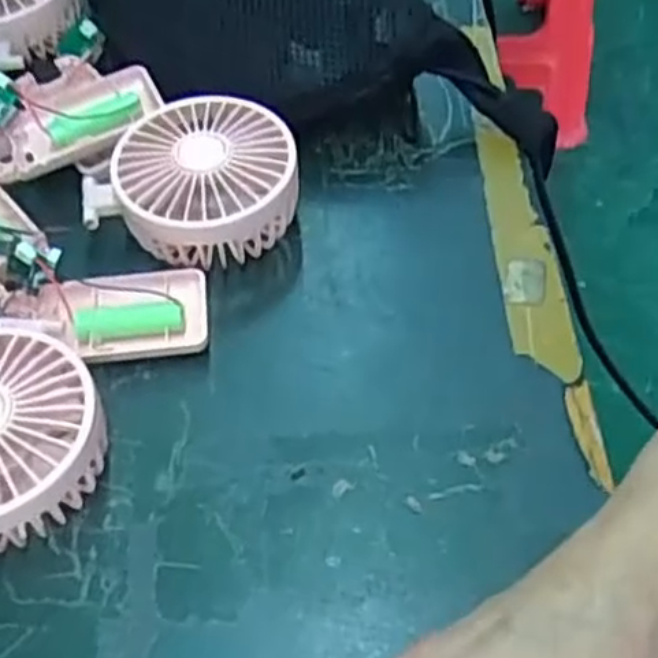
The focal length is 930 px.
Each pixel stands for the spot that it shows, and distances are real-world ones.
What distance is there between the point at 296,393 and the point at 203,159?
4.71 inches

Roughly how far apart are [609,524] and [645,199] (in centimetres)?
135.8

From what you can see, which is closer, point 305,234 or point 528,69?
point 305,234

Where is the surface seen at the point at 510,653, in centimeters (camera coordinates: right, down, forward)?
(4.8, 8.5, 24.2)

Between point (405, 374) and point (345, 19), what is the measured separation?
182 millimetres

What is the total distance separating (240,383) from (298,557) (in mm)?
86

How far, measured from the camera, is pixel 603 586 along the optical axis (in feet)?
0.823

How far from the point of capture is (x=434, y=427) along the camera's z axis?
0.397 meters

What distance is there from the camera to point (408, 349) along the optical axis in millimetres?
419

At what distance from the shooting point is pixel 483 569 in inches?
14.08

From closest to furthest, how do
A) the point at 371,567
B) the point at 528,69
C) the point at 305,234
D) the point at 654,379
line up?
the point at 371,567 < the point at 305,234 < the point at 654,379 < the point at 528,69

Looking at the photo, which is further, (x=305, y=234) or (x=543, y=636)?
(x=305, y=234)

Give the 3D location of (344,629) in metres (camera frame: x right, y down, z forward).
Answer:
(0.006, 0.113, 0.345)

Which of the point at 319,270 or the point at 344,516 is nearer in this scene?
the point at 344,516

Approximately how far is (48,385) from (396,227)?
191 millimetres

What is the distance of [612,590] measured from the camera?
0.250m

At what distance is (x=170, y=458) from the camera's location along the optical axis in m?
0.391

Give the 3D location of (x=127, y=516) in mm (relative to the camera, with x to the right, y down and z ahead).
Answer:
(-82, 76, 377)

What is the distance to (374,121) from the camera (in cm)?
51.7

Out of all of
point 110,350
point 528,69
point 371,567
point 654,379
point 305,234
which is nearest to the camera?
point 371,567

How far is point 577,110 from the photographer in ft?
5.326

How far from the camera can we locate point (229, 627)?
1.139 feet

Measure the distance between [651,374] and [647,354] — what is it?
29 millimetres
